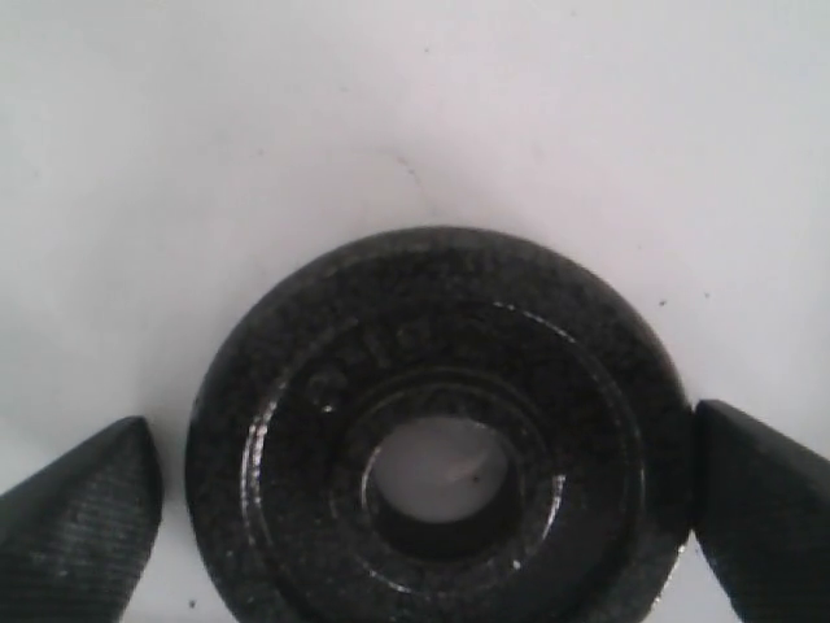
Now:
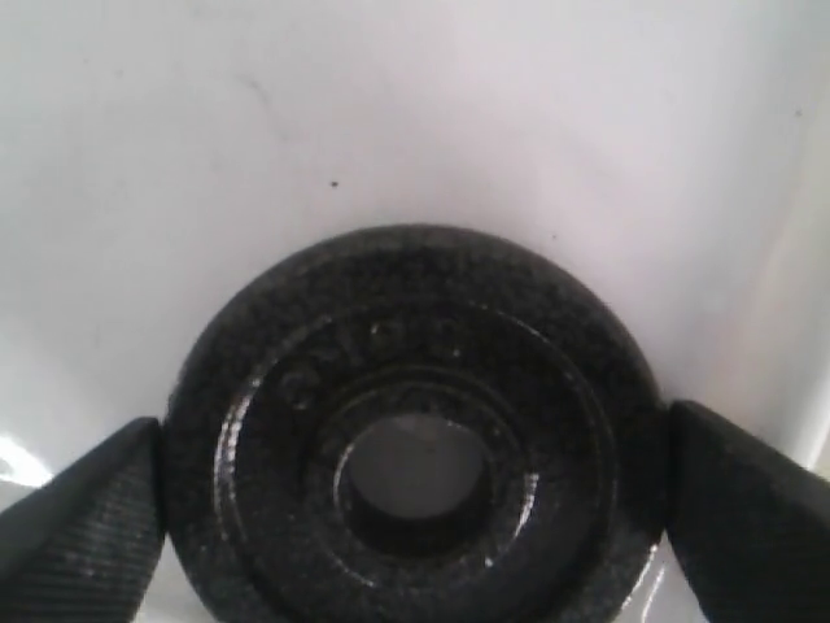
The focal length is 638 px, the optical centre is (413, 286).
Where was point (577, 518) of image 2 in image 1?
moved
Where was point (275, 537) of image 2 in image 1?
moved
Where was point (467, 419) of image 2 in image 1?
moved
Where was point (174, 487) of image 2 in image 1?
moved
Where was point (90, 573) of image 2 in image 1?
on the gripper
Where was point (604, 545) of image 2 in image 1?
moved
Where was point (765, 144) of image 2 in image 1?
out of view
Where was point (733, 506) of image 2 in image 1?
on the gripper
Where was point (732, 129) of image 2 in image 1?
out of view
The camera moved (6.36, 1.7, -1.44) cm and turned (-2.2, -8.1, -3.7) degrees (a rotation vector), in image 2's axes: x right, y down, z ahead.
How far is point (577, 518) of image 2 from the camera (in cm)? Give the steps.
In image 1: it moved, so can't triangulate
Depth by eye ≈ 10.2 cm
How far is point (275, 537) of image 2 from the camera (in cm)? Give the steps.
In image 1: it moved, so can't triangulate
Depth by eye ≈ 9.9 cm
